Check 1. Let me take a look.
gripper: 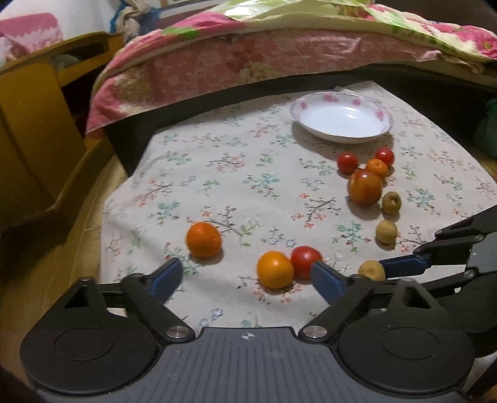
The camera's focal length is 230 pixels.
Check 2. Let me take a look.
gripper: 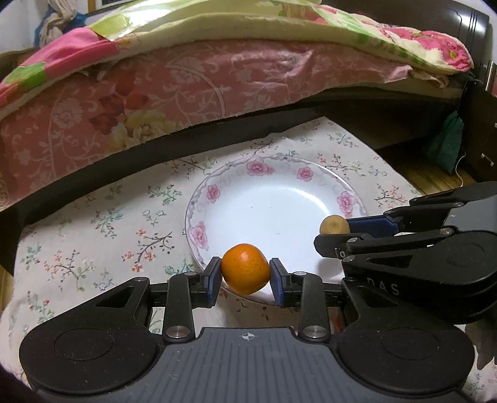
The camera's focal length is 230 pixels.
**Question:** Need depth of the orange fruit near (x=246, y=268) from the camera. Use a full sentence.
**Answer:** The camera is separated from the orange fruit near (x=246, y=268) by 5.4 inches.

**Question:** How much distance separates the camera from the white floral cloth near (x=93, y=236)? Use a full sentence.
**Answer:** The white floral cloth near (x=93, y=236) is at a depth of 9.1 inches.

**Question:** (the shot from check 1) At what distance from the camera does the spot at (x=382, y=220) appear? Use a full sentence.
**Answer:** The camera sees the spot at (x=382, y=220) at a depth of 9.2 inches.

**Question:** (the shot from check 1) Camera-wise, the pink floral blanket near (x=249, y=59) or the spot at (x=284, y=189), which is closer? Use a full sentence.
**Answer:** Between the pink floral blanket near (x=249, y=59) and the spot at (x=284, y=189), the lens is nearest to the spot at (x=284, y=189).

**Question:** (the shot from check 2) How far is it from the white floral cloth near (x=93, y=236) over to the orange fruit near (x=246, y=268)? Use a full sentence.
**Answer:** Measured point to point, the white floral cloth near (x=93, y=236) and the orange fruit near (x=246, y=268) are 8.1 inches apart.

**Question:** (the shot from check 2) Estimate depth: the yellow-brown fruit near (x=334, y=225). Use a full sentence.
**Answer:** The distance between the lens and the yellow-brown fruit near (x=334, y=225) is 6.8 inches.

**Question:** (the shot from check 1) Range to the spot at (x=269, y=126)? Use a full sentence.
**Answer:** Seen from the camera, the spot at (x=269, y=126) lies at a depth of 15.6 inches.

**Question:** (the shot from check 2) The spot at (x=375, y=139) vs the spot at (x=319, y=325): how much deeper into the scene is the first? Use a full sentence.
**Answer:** The spot at (x=375, y=139) is farther from the camera than the spot at (x=319, y=325) by 18.6 inches.

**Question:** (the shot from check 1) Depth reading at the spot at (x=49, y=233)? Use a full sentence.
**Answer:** The photo places the spot at (x=49, y=233) at a depth of 24.7 inches.

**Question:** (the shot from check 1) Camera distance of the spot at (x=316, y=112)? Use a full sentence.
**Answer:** The spot at (x=316, y=112) is at a depth of 15.6 inches.

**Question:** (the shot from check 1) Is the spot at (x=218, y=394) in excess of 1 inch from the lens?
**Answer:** Yes

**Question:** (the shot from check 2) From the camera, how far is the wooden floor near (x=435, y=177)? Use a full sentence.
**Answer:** From the look of it, the wooden floor near (x=435, y=177) is 30.7 inches from the camera.

